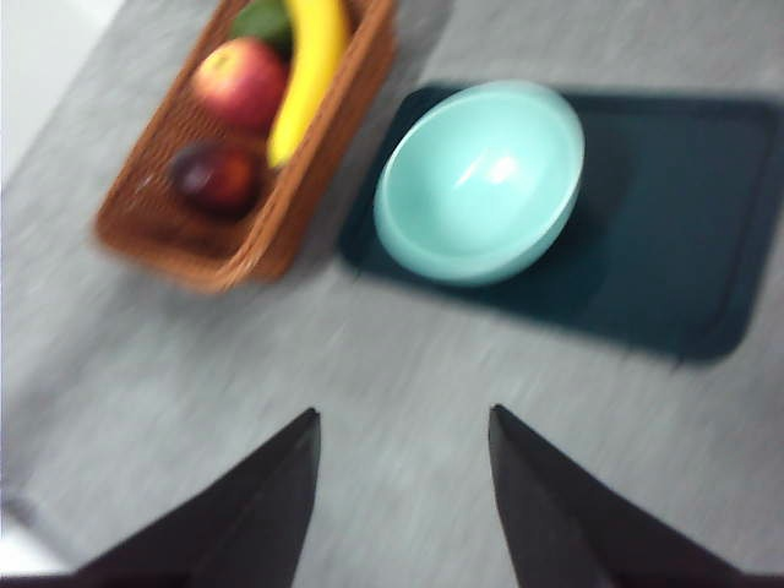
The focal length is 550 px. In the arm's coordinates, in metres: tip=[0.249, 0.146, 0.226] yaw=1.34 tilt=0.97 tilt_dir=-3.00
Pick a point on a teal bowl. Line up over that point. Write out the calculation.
Teal bowl: pixel (478, 189)
Going straight down, the gripper lands at: (585, 524)
Error right in the image ≈ -0.035 m
Error up in the image ≈ 0.210 m
Image right, in the arm's axes = (cos(yaw), sin(yaw)) = (cos(1.34), sin(1.34)) = (0.229, 0.973)
Image up, in the arm's axes = (-sin(yaw), cos(yaw)) = (-0.973, 0.229)
Move = error right × image right + error up × image up = -0.035 × (0.229, 0.973) + 0.210 × (-0.973, 0.229) = (-0.212, 0.014) m
Target = tip + move = (0.249, 0.146) + (-0.212, 0.014) = (0.037, 0.160) m
Length of the move = √((-0.212)² + 0.014²) = 0.212 m
Lined up before moving (within 0.02 m)? 0.212 ≥ 0.02, so no
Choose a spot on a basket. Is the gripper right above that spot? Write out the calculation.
Basket: pixel (142, 223)
Going straight down, the gripper lands at: (585, 524)
Error right in the image ≈ -0.327 m
Error up in the image ≈ 0.249 m
Image right, in the arm's axes = (cos(yaw), sin(yaw)) = (cos(1.34), sin(1.34)) = (0.229, 0.973)
Image up, in the arm's axes = (-sin(yaw), cos(yaw)) = (-0.973, 0.229)
Move = error right × image right + error up × image up = -0.327 × (0.229, 0.973) + 0.249 × (-0.973, 0.229) = (-0.317, -0.261) m
Target = tip + move = (0.249, 0.146) + (-0.317, -0.261) = (-0.068, -0.115) m
Length of the move = √((-0.317)² + (-0.261)²) = 0.411 m
Lined up (within 0.02 m)? 0.411 ≥ 0.02, so no
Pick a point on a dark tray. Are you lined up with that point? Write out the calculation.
Dark tray: pixel (654, 263)
Going straight down, the gripper lands at: (585, 524)
Error right in the image ≈ 0.059 m
Error up in the image ≈ 0.132 m
Image right, in the arm's axes = (cos(yaw), sin(yaw)) = (cos(1.34), sin(1.34)) = (0.229, 0.973)
Image up, in the arm's axes = (-sin(yaw), cos(yaw)) = (-0.973, 0.229)
Move = error right × image right + error up × image up = 0.059 × (0.229, 0.973) + 0.132 × (-0.973, 0.229) = (-0.115, 0.088) m
Target = tip + move = (0.249, 0.146) + (-0.115, 0.088) = (0.134, 0.234) m
Length of the move = √((-0.115)² + 0.088²) = 0.145 m
Lined up (within 0.02 m)? 0.145 ≥ 0.02, so no
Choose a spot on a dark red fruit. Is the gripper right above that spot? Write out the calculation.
Dark red fruit: pixel (213, 174)
Going straight down, the gripper lands at: (585, 524)
Error right in the image ≈ -0.225 m
Error up in the image ≈ 0.249 m
Image right, in the arm's axes = (cos(yaw), sin(yaw)) = (cos(1.34), sin(1.34)) = (0.229, 0.973)
Image up, in the arm's axes = (-sin(yaw), cos(yaw)) = (-0.973, 0.229)
Move = error right × image right + error up × image up = -0.225 × (0.229, 0.973) + 0.249 × (-0.973, 0.229) = (-0.294, -0.162) m
Target = tip + move = (0.249, 0.146) + (-0.294, -0.162) = (-0.045, -0.016) m
Length of the move = √((-0.294)² + (-0.162)²) = 0.336 m
Lined up (within 0.02 m)? 0.336 ≥ 0.02, so no
